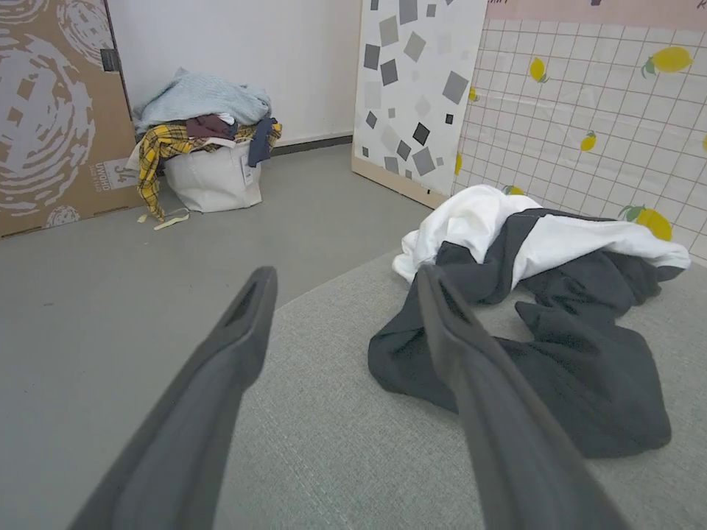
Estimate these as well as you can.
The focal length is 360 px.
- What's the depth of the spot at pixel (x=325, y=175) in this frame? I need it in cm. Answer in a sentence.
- The spot at pixel (x=325, y=175) appears at a camera distance of 164.6 cm.
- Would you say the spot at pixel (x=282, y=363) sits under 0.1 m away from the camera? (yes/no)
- no
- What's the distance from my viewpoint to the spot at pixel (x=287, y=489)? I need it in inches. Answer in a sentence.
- The spot at pixel (x=287, y=489) is at a depth of 8.8 in.
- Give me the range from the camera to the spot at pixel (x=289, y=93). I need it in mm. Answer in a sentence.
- The spot at pixel (x=289, y=93) sits 1682 mm from the camera.
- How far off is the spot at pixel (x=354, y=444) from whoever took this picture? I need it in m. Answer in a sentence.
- The spot at pixel (x=354, y=444) has a depth from the camera of 0.240 m.
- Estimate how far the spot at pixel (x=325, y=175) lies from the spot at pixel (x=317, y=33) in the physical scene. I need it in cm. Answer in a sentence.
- Measured in 3D, the distance from the spot at pixel (x=317, y=33) to the spot at pixel (x=325, y=175) is 66.2 cm.
